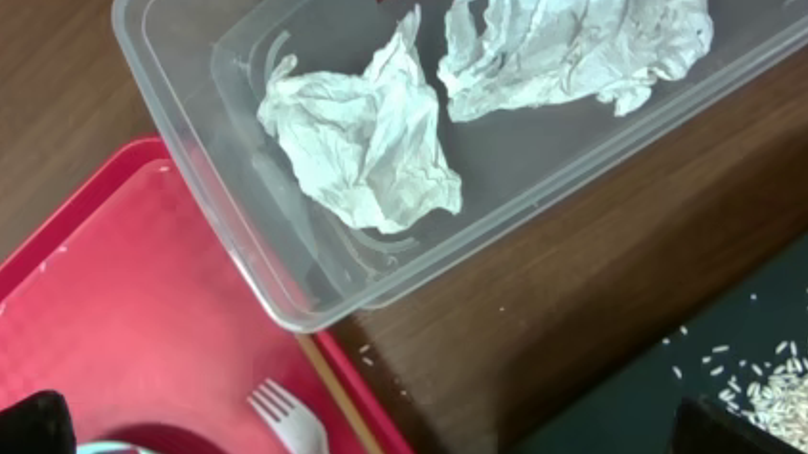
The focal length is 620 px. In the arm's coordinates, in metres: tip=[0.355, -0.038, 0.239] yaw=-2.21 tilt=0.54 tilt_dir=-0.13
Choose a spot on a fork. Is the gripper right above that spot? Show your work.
Fork: at (291, 420)
Where the gripper would land: (502, 280)
Error right in the image ≈ -0.121 m
Error up in the image ≈ -0.086 m
Image right, in the arm's axes = (cos(yaw), sin(yaw)) = (cos(-2.21), sin(-2.21)) = (-0.597, -0.803)
Image up, in the arm's axes = (-sin(yaw), cos(yaw)) = (0.803, -0.597)
Move = error right × image right + error up × image up = -0.121 × (-0.597, -0.803) + (-0.086) × (0.803, -0.597) = (0.003, 0.149) m
Target = tip + move = (0.355, -0.038) + (0.003, 0.149) = (0.358, 0.111) m
Distance to move = √(0.003² + 0.149²) = 0.149 m
Lined up (within 0.02 m)? 0.149 ≥ 0.02, so no
